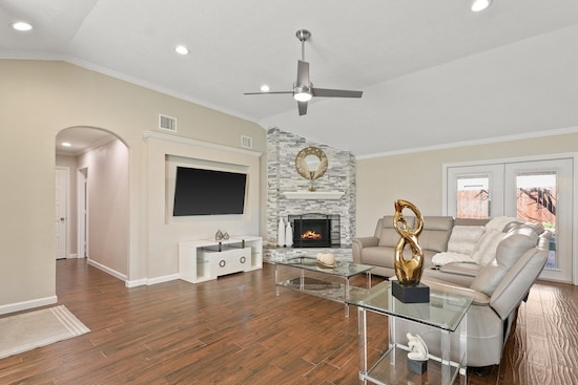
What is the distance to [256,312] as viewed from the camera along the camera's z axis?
307cm

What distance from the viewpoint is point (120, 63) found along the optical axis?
370cm

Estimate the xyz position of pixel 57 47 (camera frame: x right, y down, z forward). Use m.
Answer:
(-2.56, -1.60, 3.27)

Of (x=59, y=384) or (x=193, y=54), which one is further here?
(x=193, y=54)

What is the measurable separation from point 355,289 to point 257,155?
128 inches

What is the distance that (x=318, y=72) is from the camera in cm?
371

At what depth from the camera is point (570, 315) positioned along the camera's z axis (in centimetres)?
287

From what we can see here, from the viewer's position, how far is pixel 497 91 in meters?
3.70

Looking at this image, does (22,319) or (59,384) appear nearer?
(59,384)

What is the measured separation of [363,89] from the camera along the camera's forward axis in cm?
420

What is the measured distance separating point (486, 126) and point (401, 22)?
277 centimetres

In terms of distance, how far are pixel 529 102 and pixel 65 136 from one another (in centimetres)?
741

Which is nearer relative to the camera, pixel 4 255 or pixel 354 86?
pixel 4 255

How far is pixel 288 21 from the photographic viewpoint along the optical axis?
272 centimetres

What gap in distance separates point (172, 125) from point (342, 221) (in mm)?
3772

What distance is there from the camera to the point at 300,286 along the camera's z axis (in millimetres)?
3617

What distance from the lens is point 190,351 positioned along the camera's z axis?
2.28m

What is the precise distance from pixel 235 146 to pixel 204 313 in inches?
125

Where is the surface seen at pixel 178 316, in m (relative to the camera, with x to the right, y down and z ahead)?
(-1.16, 1.31, 3.00)

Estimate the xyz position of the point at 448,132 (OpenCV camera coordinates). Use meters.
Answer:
(2.76, -1.03, 4.79)

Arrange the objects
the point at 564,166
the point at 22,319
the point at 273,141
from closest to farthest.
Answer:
the point at 22,319
the point at 564,166
the point at 273,141

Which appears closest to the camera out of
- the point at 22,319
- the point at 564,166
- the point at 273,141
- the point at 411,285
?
the point at 411,285

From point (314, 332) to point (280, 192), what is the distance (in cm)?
358
